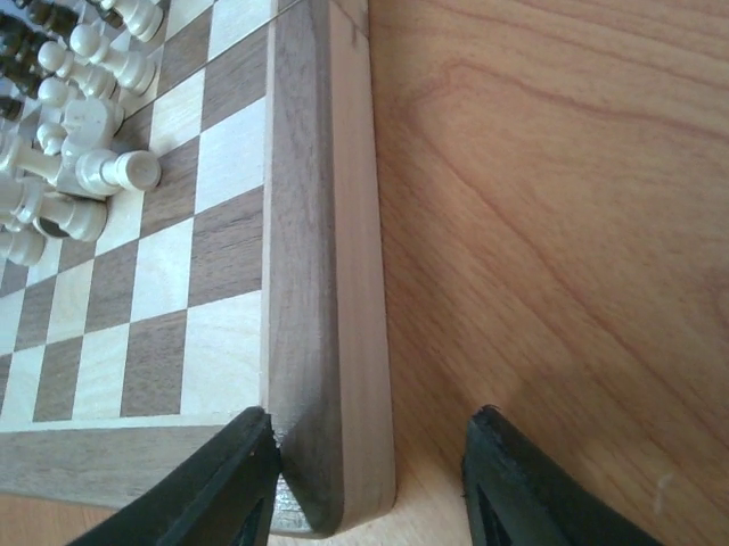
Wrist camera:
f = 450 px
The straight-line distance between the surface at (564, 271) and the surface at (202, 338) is 9.4 cm.
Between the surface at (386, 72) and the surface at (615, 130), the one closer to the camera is the surface at (615, 130).
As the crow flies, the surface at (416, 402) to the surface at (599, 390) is 4.1 cm.
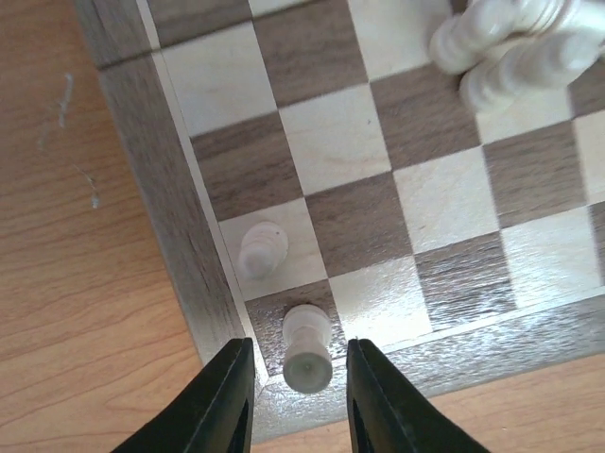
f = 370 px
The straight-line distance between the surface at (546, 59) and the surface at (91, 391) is 20.2 cm.
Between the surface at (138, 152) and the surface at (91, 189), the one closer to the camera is the surface at (138, 152).
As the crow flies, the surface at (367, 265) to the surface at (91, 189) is 11.5 cm.
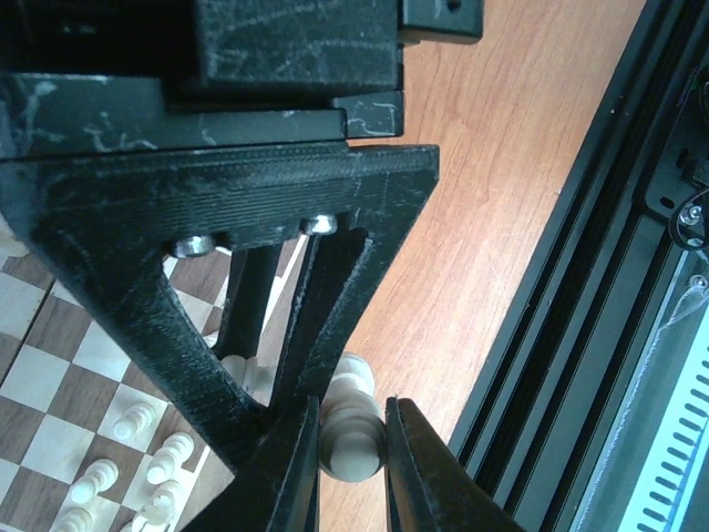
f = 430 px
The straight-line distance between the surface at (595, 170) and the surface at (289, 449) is 33.1 cm.
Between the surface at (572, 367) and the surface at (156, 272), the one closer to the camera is the surface at (156, 272).
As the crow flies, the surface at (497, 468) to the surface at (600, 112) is 26.7 cm.
